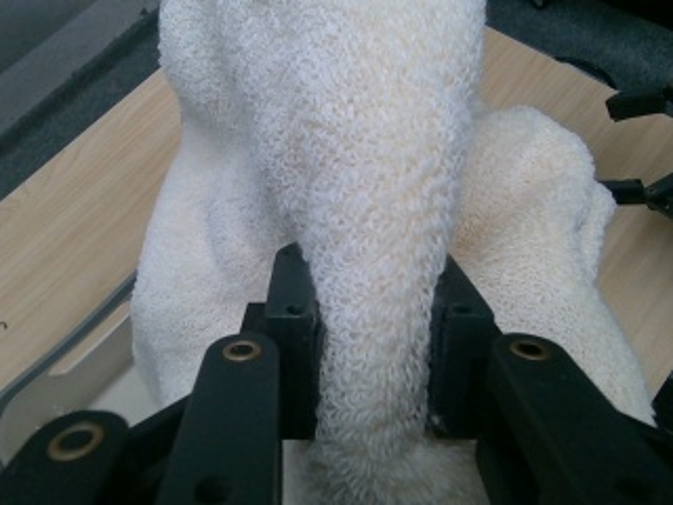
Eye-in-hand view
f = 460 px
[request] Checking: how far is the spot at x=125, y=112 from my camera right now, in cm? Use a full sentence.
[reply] The spot at x=125, y=112 lies at roughly 51.4cm from the camera.
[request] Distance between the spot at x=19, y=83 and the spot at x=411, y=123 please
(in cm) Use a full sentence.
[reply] From the spot at x=19, y=83 to the spot at x=411, y=123 it is 160.7cm.
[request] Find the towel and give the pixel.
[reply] x=360, y=158
